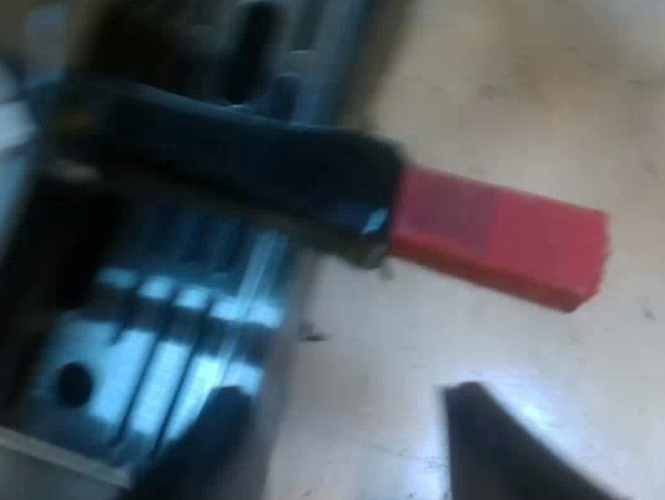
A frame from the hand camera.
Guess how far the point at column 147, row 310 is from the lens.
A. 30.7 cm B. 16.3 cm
A.
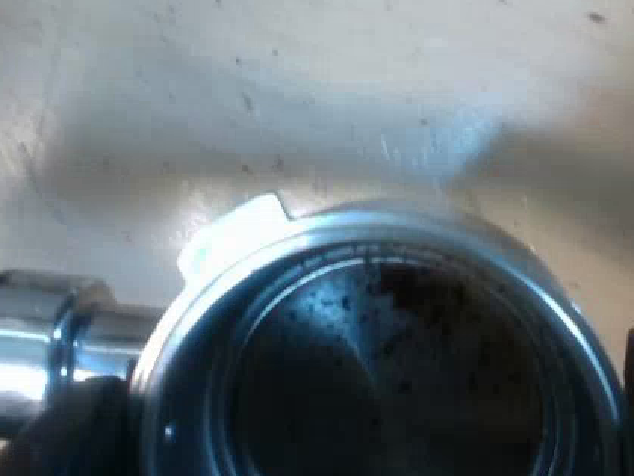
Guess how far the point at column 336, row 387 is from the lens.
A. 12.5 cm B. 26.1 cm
A.
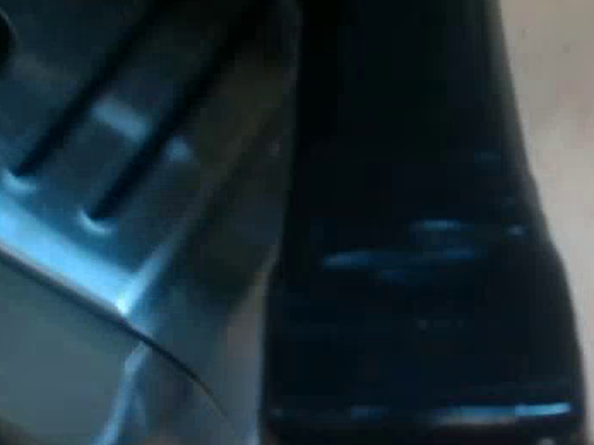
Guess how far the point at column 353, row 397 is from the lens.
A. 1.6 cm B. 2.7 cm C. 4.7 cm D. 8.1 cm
D.
